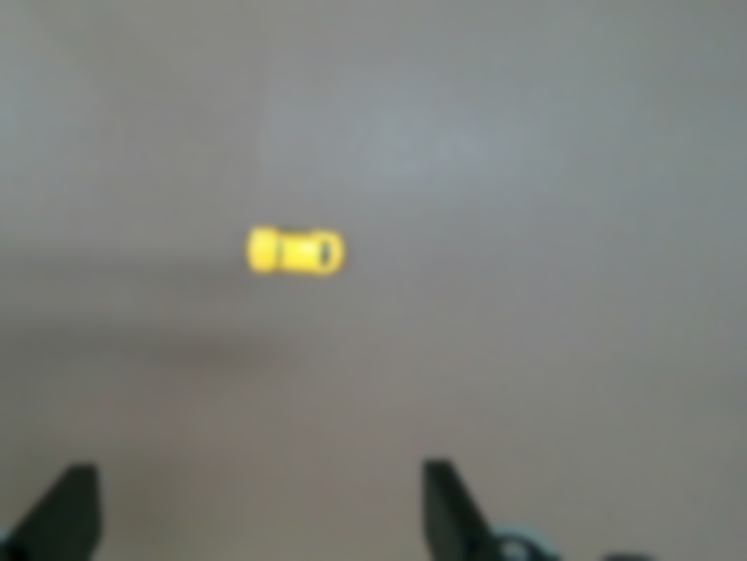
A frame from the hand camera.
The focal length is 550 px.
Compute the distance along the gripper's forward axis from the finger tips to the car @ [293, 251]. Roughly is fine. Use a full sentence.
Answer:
The remaining forward travel before the fingers are even with the car @ [293, 251] is 0.43 m.
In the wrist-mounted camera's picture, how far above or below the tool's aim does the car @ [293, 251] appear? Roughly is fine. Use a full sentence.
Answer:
In the eye-in-hand camera, the up/down gap between the gripper's aim and the car @ [293, 251] is 0.03 m up.
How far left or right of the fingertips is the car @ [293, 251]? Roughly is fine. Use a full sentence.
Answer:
The side-to-side move that centers the gripper on the car @ [293, 251] is 0.01 m to the right.
